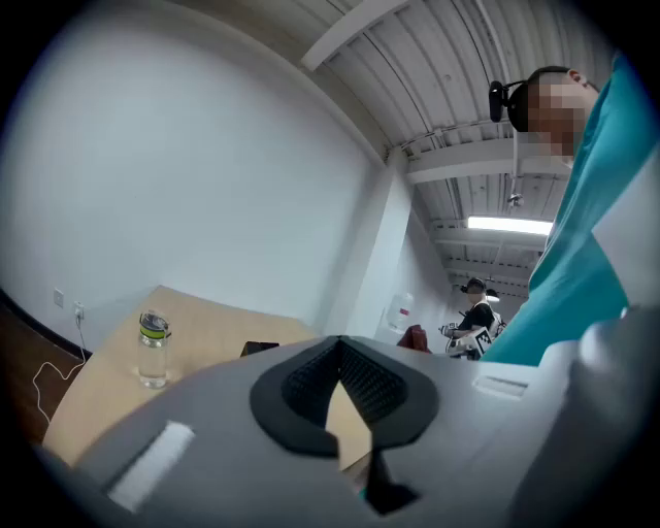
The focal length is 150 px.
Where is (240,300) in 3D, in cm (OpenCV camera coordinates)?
(-58.5, 23.7, 91.1)

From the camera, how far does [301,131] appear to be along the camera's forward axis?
98.5 cm

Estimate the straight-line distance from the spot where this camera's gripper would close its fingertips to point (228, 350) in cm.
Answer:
57.6

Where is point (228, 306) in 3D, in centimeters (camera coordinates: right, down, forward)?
(-63.2, 26.4, 83.9)

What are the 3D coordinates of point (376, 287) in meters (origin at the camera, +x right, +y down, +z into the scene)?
(0.434, 0.222, 1.444)

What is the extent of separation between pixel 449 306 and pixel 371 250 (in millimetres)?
5468

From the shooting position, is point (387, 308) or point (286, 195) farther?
point (387, 308)

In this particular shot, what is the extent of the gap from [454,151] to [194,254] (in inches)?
95.31

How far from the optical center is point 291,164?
99.6 centimetres

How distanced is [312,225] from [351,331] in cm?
95.1

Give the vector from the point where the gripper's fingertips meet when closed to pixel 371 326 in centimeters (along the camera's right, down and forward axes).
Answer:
(40.0, 57.8, 137.5)

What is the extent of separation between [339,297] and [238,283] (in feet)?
2.827

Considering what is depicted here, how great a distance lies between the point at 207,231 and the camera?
2.446ft

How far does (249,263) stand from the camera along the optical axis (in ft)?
3.032

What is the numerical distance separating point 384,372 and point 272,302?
1.105m

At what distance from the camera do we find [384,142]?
5.020 feet

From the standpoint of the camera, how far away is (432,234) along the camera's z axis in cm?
288.7

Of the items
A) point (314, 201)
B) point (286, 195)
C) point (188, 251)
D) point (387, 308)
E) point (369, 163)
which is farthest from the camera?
point (387, 308)

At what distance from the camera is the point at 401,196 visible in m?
1.582

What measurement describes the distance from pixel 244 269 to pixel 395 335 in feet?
5.382

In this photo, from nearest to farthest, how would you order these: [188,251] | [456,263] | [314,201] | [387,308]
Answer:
[188,251] < [314,201] < [387,308] < [456,263]

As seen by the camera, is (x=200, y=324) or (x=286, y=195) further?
(x=286, y=195)

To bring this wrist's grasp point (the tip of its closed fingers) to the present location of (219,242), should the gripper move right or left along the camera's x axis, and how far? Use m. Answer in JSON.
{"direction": "left", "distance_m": 0.665}

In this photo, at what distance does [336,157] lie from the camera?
1237 mm

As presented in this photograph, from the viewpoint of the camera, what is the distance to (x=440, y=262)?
3.842 m

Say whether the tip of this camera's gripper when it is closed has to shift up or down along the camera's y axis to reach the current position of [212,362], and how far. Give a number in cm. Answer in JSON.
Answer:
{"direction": "down", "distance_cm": 24.8}
